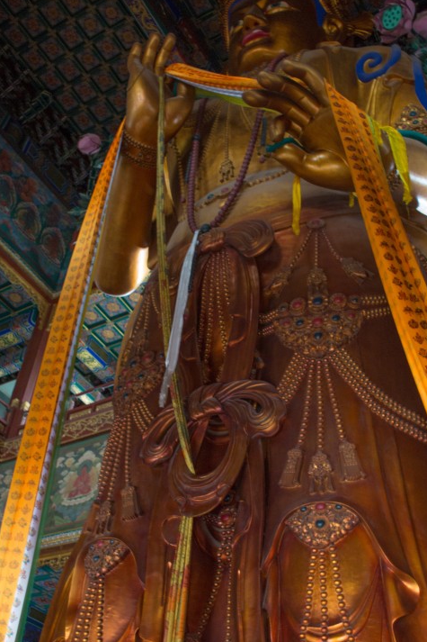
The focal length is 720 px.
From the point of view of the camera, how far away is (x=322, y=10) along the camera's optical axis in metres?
2.96

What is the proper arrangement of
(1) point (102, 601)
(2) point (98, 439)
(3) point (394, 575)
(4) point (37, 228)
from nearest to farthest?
(3) point (394, 575) → (1) point (102, 601) → (2) point (98, 439) → (4) point (37, 228)

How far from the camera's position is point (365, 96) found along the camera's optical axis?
2415 millimetres

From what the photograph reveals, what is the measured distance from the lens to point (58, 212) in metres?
6.61

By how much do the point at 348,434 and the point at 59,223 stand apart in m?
5.41

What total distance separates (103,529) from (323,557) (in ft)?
1.94

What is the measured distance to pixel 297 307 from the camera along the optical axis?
188 cm

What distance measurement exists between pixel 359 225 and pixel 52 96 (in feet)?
13.4

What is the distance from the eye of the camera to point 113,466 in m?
1.90

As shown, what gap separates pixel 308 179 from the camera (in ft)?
6.48

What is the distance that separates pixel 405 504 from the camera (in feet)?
4.78

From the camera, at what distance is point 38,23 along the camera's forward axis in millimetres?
5262

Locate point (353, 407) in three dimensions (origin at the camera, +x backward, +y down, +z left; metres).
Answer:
(-1.65, 0.20, -0.32)

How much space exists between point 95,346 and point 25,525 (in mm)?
5722

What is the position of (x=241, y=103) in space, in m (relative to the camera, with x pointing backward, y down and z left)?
(-2.19, -0.65, -0.08)

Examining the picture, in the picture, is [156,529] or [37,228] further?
[37,228]

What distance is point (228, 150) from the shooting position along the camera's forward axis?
2.55 metres

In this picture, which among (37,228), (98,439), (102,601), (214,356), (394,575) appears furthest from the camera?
(37,228)

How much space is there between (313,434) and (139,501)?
0.47 metres

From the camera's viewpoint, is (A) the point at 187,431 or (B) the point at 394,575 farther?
(A) the point at 187,431

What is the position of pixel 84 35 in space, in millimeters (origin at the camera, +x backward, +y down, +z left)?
(-5209, -2003, 910)

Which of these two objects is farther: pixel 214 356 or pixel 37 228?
pixel 37 228

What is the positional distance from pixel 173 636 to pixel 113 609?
0.69 ft
